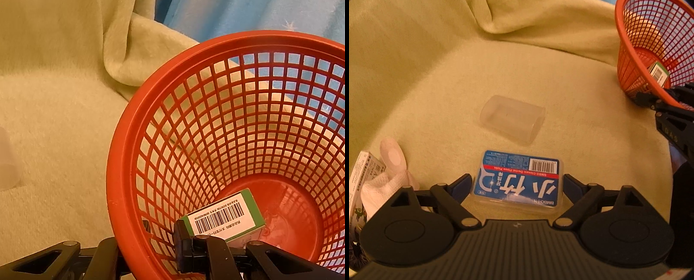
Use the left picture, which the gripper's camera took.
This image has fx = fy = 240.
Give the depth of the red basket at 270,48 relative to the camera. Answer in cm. Approximately 17.8 centimetres.
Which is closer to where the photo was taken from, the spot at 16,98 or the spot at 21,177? The spot at 21,177.
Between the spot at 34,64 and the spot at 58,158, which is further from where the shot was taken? The spot at 34,64.
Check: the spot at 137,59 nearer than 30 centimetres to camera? No.
